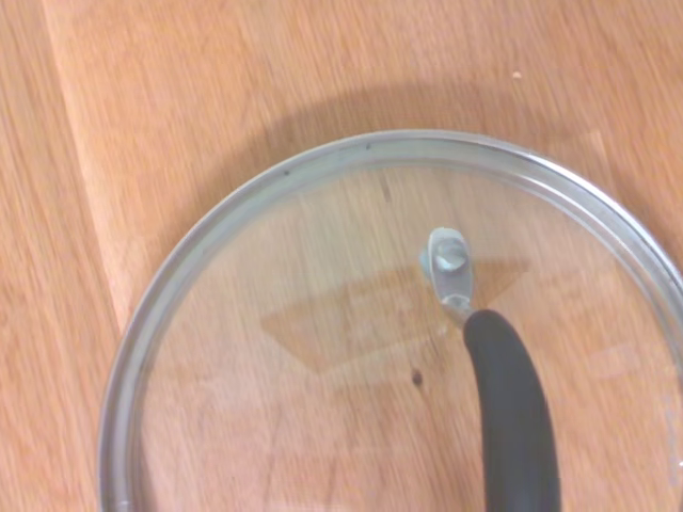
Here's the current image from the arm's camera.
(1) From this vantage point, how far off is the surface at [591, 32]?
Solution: 21 centimeters
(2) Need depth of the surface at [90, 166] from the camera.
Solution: 19 centimeters
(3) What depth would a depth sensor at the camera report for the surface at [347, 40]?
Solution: 20 centimeters
